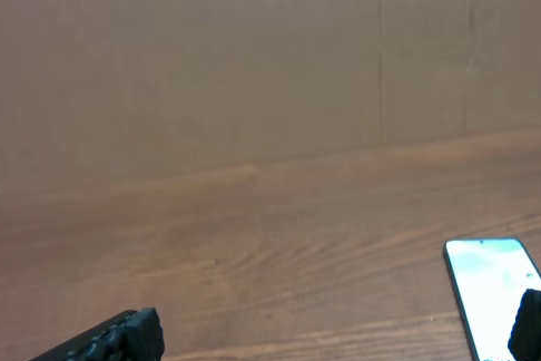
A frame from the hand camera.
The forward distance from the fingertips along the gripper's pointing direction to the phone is 7.9 inches.
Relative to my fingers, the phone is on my right.
